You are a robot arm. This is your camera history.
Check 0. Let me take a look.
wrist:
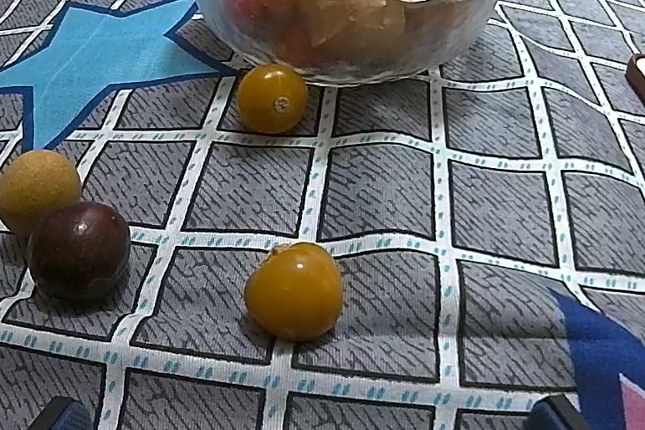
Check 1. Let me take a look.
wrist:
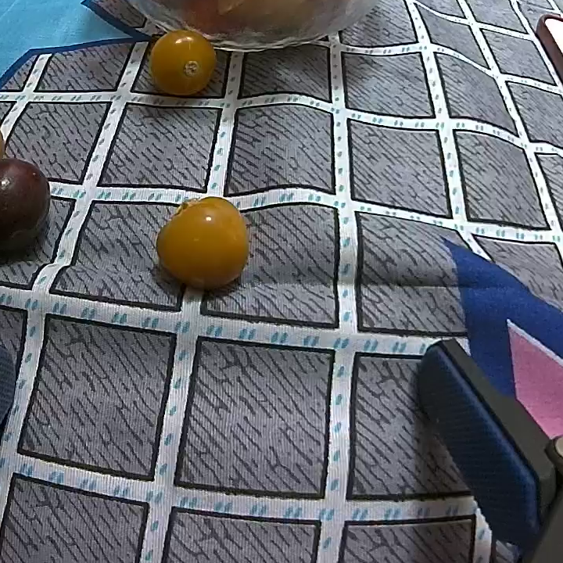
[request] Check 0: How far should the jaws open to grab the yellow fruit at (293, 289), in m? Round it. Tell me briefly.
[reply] Approximately 0.02 meters.
